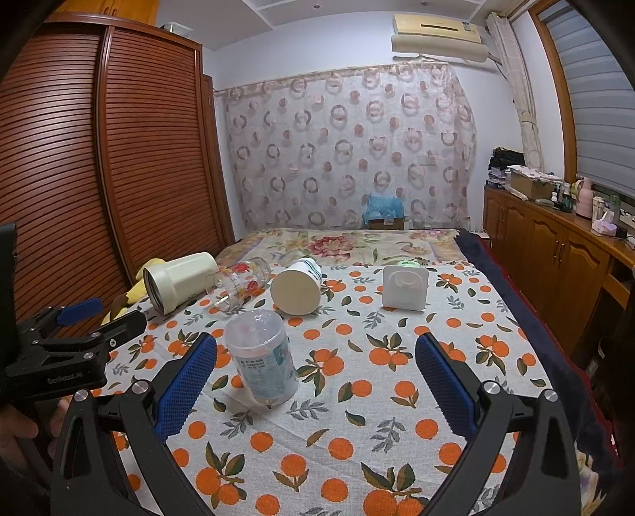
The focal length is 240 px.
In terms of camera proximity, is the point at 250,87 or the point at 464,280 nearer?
the point at 464,280

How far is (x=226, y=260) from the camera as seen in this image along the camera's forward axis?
1165mm

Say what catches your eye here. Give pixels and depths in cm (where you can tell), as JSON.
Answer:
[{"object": "flowered glass", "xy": [238, 284]}, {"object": "square white cup", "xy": [405, 288], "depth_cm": 32.1}, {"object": "cream tumbler", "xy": [175, 282], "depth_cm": 36.4}]

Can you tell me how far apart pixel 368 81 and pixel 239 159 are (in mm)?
1446

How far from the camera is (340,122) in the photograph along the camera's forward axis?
1882 mm

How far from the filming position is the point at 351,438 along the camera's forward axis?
0.557 ft

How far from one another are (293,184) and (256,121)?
2.447ft

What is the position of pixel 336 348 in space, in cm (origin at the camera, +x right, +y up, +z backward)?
(2.5, -9.5, -27.8)

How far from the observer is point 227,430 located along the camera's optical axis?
182mm

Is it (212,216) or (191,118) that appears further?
(212,216)

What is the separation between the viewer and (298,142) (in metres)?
2.029

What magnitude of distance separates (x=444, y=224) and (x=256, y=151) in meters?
1.892

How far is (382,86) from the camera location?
1.645 metres

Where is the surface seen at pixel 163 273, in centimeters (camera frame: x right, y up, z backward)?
(-25.6, -1.0, -35.3)

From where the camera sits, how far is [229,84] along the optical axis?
73.93 inches

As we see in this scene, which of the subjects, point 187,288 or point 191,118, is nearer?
point 187,288

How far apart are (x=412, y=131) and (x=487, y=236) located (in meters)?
1.163

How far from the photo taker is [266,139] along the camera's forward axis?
81.20 inches
